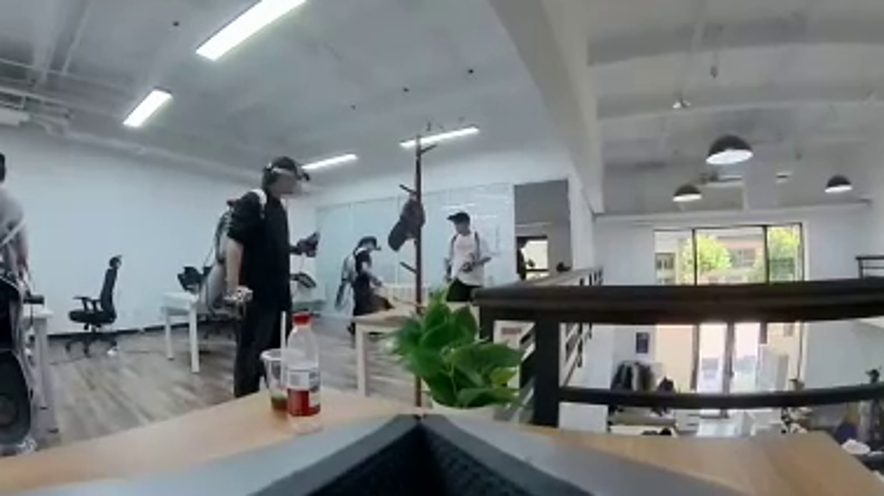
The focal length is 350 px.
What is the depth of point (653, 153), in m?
5.817
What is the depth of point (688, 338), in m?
5.981
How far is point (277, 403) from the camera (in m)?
0.673
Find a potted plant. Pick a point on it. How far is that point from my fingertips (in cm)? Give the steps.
Where the fingertips would meet: pixel (394, 408), depth ≈ 10.7 cm
Potted plant: pixel (459, 349), depth ≈ 50.8 cm
Ahead = object depth - fingertip depth = 50.8 - 10.7 = 40.1 cm
Right of the fingertips ≈ 7.0 cm
Down from the fingertips ≈ 10.7 cm
Straight-line distance = √(ahead² + right² + down²) = √(40.1² + 7.0² + 10.7²) = 42.1 cm
